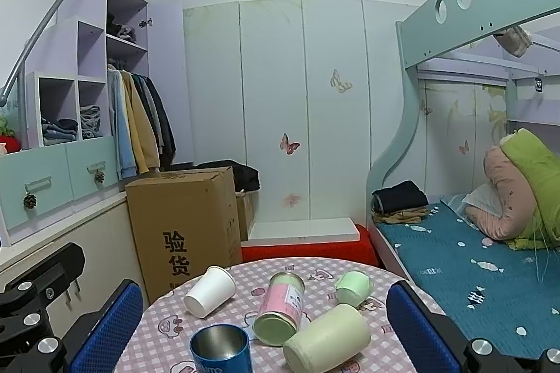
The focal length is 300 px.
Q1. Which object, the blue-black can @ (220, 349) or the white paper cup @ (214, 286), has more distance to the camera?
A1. Comparing how far the blue-black can @ (220, 349) and the white paper cup @ (214, 286) are from the camera, the farther is the white paper cup.

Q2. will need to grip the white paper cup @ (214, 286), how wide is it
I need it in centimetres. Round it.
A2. To grasp the white paper cup @ (214, 286), the gripper must open about 6 centimetres.

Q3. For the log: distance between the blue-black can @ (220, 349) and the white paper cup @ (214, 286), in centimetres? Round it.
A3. As the crow flies, the blue-black can @ (220, 349) to the white paper cup @ (214, 286) is 23 centimetres.

